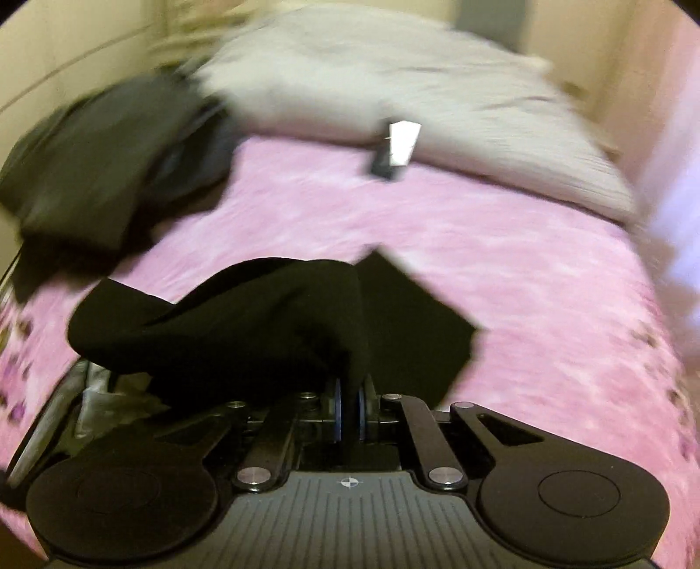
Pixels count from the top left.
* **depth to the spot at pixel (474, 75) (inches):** 33.3
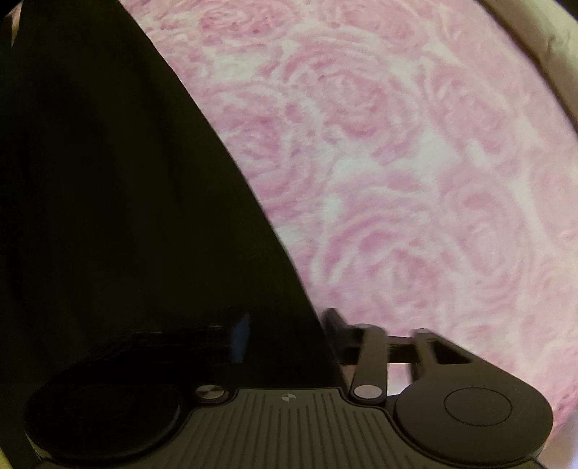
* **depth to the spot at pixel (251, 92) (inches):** 7.5
